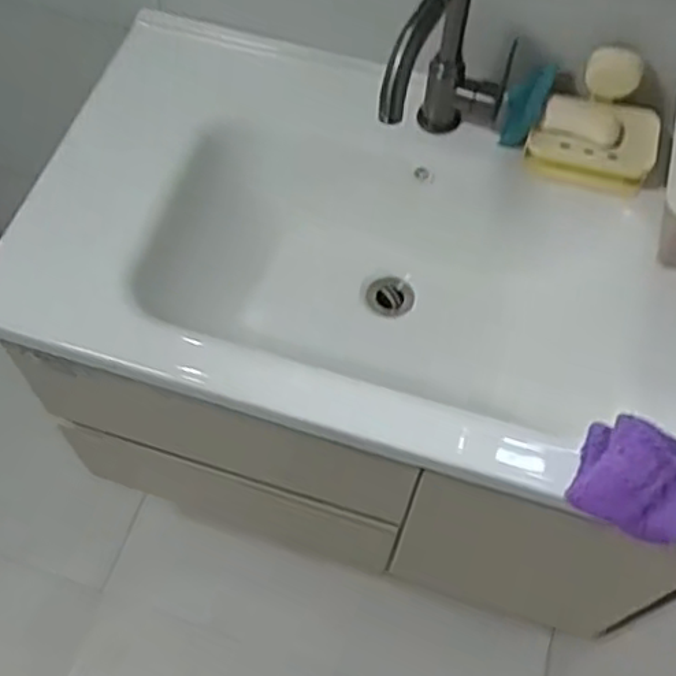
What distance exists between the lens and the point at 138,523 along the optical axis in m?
1.48

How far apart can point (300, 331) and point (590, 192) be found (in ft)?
1.21

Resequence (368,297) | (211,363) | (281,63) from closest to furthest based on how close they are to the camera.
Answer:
(281,63) < (368,297) < (211,363)

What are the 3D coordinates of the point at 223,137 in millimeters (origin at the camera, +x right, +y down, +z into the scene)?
(-124, -218, 893)

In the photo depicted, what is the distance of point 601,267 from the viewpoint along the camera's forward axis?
0.93 metres

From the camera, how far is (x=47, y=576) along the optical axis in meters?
1.46

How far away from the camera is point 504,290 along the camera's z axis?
0.98 metres

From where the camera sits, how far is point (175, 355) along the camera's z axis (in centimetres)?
114.3

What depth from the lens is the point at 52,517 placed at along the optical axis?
142.2 centimetres

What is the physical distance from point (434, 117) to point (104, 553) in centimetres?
97.1

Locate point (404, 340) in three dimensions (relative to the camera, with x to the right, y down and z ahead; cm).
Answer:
(8.1, 0.2, 102.0)

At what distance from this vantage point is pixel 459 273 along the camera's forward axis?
987mm

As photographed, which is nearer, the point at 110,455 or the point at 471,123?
the point at 471,123

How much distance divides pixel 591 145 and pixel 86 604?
3.795 ft

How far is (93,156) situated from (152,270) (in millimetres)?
157

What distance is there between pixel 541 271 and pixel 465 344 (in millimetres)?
126

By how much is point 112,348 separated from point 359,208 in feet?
1.24

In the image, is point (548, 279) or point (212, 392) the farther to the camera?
point (212, 392)

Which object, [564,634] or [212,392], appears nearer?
[212,392]

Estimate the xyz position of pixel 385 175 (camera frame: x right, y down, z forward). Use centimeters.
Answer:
(5.4, -18.7, 95.5)

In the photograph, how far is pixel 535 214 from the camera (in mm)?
941

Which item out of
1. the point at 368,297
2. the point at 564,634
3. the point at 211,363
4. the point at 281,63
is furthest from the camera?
the point at 564,634

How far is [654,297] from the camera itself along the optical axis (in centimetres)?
90.3
